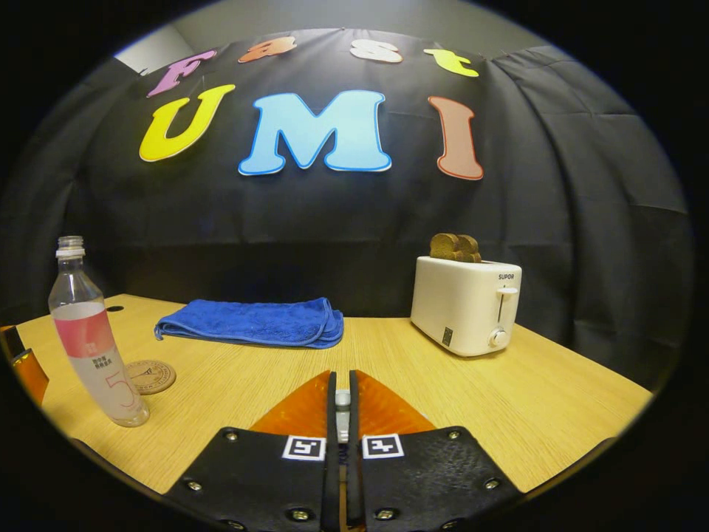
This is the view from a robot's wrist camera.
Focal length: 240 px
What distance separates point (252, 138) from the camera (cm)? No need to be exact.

45 centimetres

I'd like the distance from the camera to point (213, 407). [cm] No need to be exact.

17 centimetres

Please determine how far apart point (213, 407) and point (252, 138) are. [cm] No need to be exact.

59 centimetres

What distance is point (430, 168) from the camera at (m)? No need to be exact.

0.51 metres

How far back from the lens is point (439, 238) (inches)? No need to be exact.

16 inches

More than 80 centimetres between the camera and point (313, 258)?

no

